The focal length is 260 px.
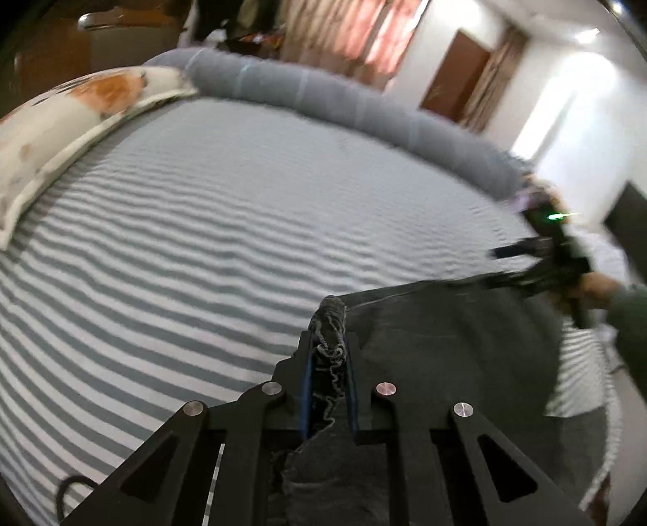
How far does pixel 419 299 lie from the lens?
244mm

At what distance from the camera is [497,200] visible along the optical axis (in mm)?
898

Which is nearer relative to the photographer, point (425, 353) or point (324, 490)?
point (324, 490)

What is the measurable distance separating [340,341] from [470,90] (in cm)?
398.2

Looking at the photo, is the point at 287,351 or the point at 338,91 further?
the point at 338,91

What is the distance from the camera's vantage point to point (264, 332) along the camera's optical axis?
0.553 feet

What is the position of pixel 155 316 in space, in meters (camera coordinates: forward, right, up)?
(0.144, -0.115, -0.036)

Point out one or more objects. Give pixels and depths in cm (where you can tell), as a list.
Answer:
- bunched elastic waistband (331, 319): 12.5 cm
- bed sheet (202, 241): 20.4 cm
- rolled grey duvet (347, 100): 64.2 cm
- floral pillow (65, 112)

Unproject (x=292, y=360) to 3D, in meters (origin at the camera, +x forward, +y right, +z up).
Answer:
(0.094, -0.012, -0.038)

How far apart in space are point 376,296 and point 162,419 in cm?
19.7

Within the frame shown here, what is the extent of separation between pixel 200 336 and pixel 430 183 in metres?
0.607

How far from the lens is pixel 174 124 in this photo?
1.200 feet

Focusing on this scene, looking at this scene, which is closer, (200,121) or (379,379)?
(379,379)

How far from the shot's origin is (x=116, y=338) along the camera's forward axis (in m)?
0.120

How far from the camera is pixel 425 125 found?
28.05 inches

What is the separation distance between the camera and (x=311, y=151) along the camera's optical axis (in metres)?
0.436

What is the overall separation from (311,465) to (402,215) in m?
0.350

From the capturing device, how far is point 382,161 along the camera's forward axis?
55.2 cm
